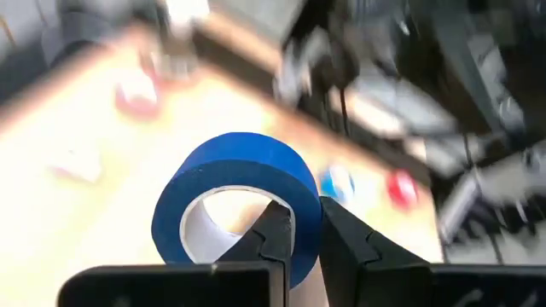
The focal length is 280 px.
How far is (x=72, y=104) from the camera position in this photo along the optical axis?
366 millimetres

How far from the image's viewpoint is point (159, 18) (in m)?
0.51

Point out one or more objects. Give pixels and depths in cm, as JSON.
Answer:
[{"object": "blue tape roll", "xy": [237, 198], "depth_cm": 40.4}]

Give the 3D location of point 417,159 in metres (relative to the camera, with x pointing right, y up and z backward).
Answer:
(0.339, -0.008, -0.655)

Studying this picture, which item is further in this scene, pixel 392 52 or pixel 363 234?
pixel 392 52

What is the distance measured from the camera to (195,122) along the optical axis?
442 mm

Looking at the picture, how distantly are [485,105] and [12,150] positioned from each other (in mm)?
443

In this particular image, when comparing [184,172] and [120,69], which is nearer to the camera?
[184,172]

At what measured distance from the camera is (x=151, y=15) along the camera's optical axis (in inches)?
19.88

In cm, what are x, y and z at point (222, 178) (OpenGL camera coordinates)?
(-1.7, -0.7, -8.6)

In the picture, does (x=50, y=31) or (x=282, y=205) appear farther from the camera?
(x=50, y=31)

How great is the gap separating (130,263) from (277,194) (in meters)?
0.29

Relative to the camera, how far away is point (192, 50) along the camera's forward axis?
1.657 ft

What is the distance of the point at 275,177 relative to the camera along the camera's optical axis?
86 millimetres

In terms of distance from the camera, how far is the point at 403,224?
530mm

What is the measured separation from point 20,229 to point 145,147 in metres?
0.16

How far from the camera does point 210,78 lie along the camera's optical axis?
51.0cm

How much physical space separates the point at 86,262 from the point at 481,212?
0.83 metres
